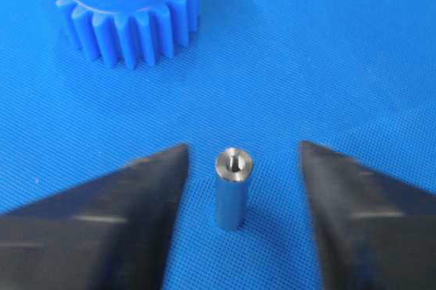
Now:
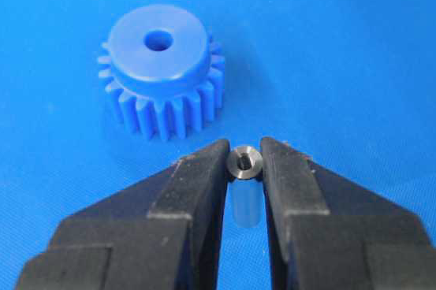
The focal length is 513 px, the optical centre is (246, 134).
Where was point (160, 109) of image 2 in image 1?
[122, 25]
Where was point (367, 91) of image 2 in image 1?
[364, 10]
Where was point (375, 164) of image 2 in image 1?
[376, 89]
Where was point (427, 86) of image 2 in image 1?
[432, 4]
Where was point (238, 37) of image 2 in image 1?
out of view
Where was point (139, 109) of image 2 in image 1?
[96, 26]
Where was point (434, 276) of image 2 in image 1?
on the gripper
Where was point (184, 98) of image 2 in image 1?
[151, 13]
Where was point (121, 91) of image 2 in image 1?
[74, 5]
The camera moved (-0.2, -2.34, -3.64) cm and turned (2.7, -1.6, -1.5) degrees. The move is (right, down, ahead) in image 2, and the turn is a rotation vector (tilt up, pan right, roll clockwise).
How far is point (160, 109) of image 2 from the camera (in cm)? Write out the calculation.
Match in image 1: (122, 25)
Lens distortion: small
With the camera's turn undone = (122, 25) rotated by (-2.7, 1.6, 1.5) degrees = (141, 48)
Shift in y = 48 - 109 = -61 px
Pixels from centre = 48 - 134 = -86 px
Depth = (focal length * move down - pixels from centre * move ahead) / shift = (513 * (-2.34) - (-86) * (-3.64)) / (-61) = (-1200.42 - 313.04) / (-61) = -1513.46 / (-61) = 24.8 cm
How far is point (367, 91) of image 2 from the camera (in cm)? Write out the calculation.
Match in image 1: (364, 10)
Lens distortion: small
With the camera's turn undone = (364, 10) rotated by (-2.7, 1.6, 1.5) degrees = (381, 38)
Shift in y = 38 - 91 = -53 px
Pixels from centre = 38 - 134 = -96 px
Depth = (focal length * move down - pixels from centre * move ahead) / shift = (513 * (-2.34) - (-96) * (-3.64)) / (-53) = (-1200.42 - 349.44) / (-53) = -1549.86 / (-53) = 29.2 cm
